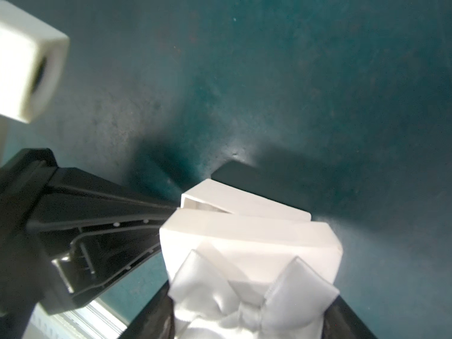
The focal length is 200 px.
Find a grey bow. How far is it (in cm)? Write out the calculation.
Pixel: (299, 296)
Edge pixels: (171, 298), (326, 308)
Size in pixels = sqrt((326 - 171)^2 + (308 - 298)^2) = 155 px
Actual size: about 5.6 cm
Depth = focal length * actual size / size in pixels = 200 * 5.6 / 155 = 7.2 cm
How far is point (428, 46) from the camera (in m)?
0.091
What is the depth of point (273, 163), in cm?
12.6
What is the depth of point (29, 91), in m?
0.078
